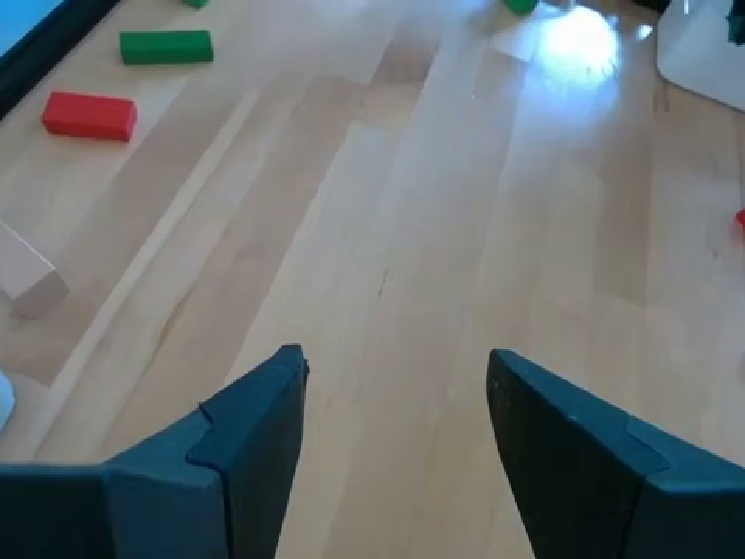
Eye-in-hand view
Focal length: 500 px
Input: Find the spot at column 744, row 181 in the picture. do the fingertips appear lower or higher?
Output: lower
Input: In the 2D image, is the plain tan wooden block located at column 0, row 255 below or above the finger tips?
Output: above
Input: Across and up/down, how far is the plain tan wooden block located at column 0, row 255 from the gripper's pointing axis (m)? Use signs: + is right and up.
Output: (-0.224, -0.031)
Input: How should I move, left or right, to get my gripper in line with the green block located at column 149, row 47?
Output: left
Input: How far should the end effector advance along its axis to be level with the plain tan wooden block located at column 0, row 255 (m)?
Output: 0.193
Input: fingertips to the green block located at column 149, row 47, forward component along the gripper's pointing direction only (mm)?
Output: 370
